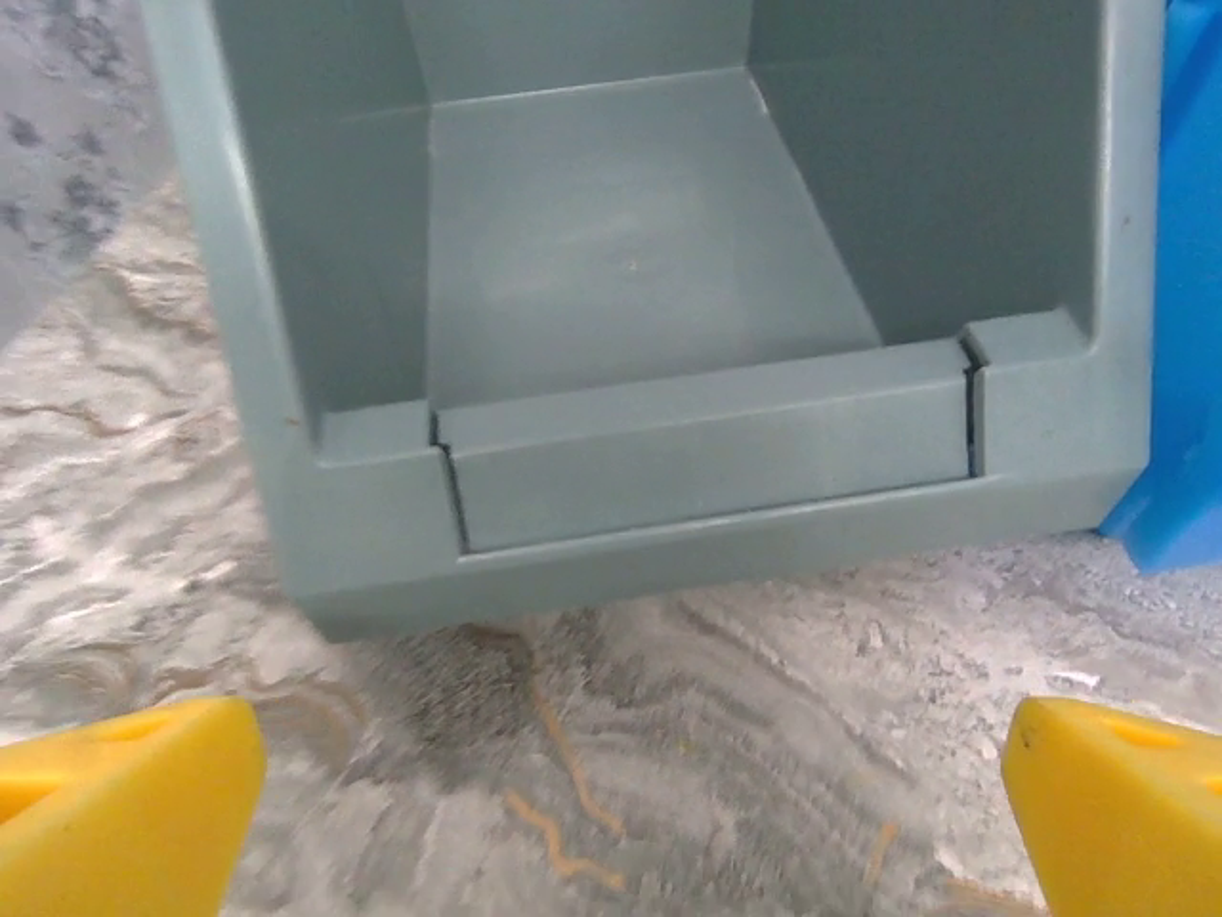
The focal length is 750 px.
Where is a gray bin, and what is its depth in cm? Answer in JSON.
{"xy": [613, 297], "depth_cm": 23.2}
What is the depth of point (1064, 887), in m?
0.08
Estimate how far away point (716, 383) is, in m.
0.13
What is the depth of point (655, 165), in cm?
27.3
